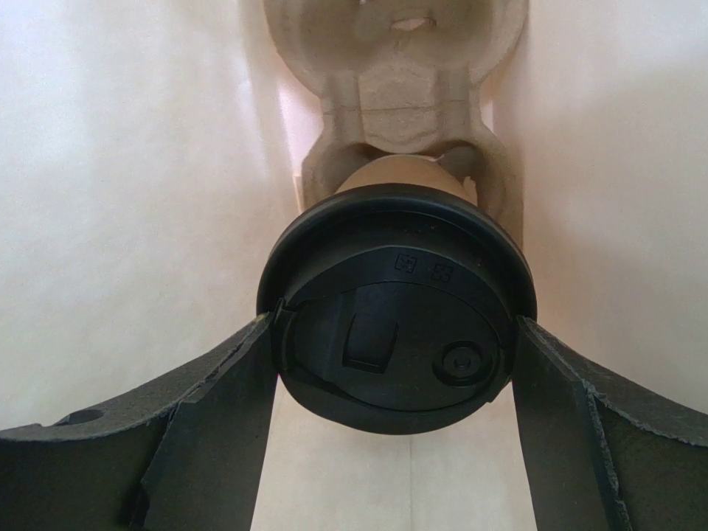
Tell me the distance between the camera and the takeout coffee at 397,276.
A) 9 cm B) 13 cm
B)
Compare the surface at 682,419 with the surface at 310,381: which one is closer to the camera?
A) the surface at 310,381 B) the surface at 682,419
B)
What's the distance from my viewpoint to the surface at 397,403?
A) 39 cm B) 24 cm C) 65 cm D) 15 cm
D)
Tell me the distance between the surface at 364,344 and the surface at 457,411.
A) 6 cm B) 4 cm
B)
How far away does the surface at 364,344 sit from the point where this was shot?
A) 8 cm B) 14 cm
B)
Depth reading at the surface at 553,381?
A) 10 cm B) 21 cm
A)
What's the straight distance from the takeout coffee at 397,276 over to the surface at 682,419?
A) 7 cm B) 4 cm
A)
